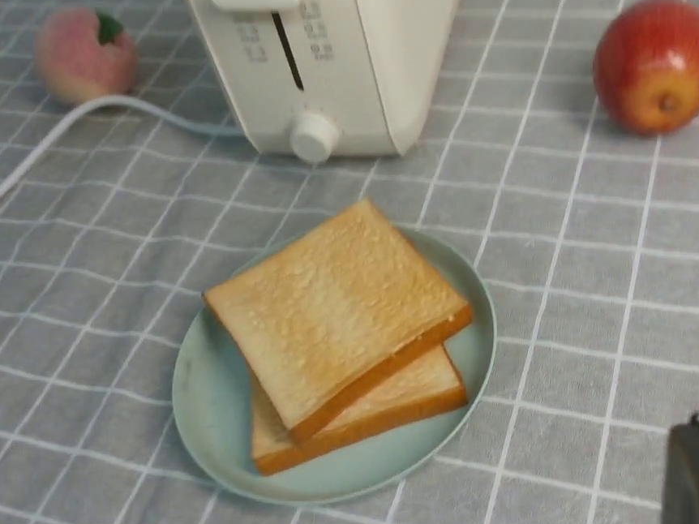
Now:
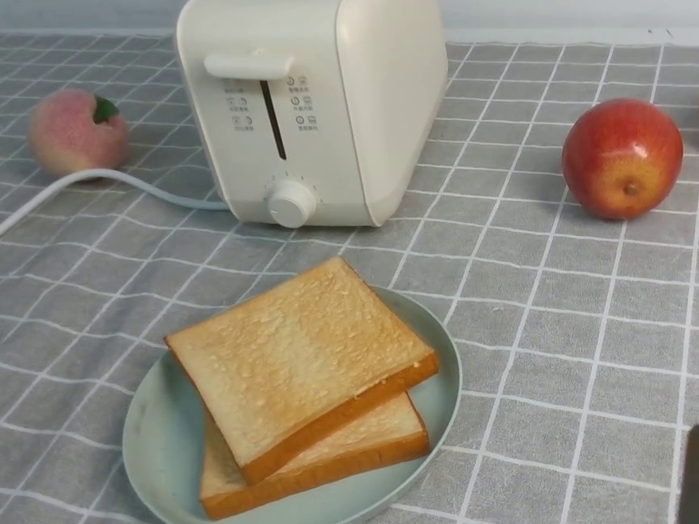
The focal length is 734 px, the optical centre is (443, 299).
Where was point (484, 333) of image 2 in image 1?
[516, 273]
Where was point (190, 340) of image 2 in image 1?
[228, 296]
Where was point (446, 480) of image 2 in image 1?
[484, 432]
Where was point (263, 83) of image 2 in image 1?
[274, 13]
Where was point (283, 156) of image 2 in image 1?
[300, 87]
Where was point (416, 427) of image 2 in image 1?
[453, 382]
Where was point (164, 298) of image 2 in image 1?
[195, 241]
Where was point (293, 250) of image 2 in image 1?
[317, 182]
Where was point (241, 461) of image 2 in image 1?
[288, 424]
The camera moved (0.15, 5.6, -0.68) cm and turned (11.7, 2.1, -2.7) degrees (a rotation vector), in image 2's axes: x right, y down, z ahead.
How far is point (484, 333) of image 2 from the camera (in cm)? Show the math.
Match in image 1: (516, 273)
Lens distortion: small
Corrected for the turn = (516, 273) rotated by (-11.7, -2.1, 2.7) degrees = (487, 427)
Parallax in y = 427 − 333 = 94 px
Pixels from centre = 427 − 299 = 128 px
Depth = (focal length × move down − pixels from centre × move ahead) ÷ parallax = (734 × 5.6 − 128 × (-0.68)) ÷ 94 = (4110.4 − (-87.04)) ÷ 94 = 4197.44 ÷ 94 = 44.7 cm
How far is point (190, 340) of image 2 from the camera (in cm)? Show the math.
Match in image 1: (228, 296)
Lens distortion: small
Corrected for the turn = (228, 296) rotated by (-11.7, -2.1, 2.7) degrees = (191, 437)
Parallax in y = 437 − 340 = 97 px
Pixels from centre = 437 − 299 = 138 px
Depth = (focal length × move down − pixels from centre × move ahead) ÷ parallax = (734 × 5.6 − 138 × (-0.68)) ÷ 97 = (4110.4 − (-93.84)) ÷ 97 = 4204.24 ÷ 97 = 43.3 cm
